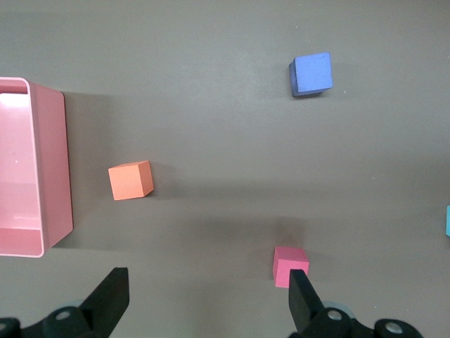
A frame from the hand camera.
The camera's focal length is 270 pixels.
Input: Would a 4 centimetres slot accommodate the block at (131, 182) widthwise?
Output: No
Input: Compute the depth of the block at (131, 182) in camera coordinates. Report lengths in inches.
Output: About 20.1 inches
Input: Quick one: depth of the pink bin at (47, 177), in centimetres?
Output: About 50.7 centimetres
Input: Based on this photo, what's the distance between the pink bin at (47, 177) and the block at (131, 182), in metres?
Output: About 0.158 metres
